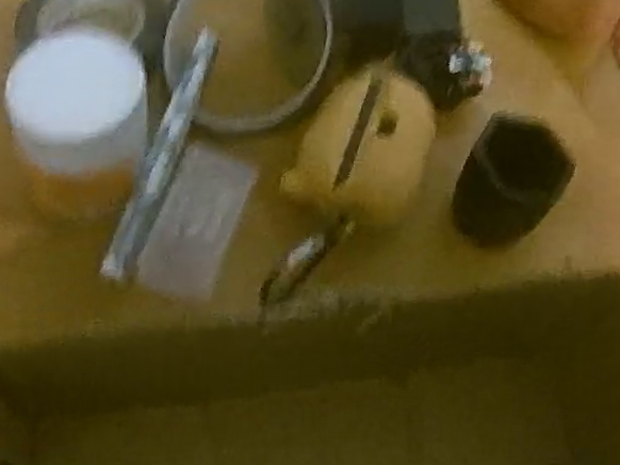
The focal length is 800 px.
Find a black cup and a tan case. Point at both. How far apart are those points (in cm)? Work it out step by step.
Black cup: pixel (503, 181), depth ≈ 33.3 cm
Tan case: pixel (364, 155), depth ≈ 31.0 cm
Gap in the image plane ≈ 6.4 cm
Depth gap = 33.3 - 31.0 = 2.3 cm
Straight-line distance = √(gap in the image plane² + depth gap²) = √(6.4² + 2.3²) = 6.8 cm
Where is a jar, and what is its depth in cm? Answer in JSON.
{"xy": [77, 123], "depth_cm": 27.5}
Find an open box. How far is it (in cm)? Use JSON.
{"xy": [338, 368], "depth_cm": 28.9}
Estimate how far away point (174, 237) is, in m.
0.323
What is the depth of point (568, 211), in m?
0.359
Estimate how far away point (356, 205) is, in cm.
31.1
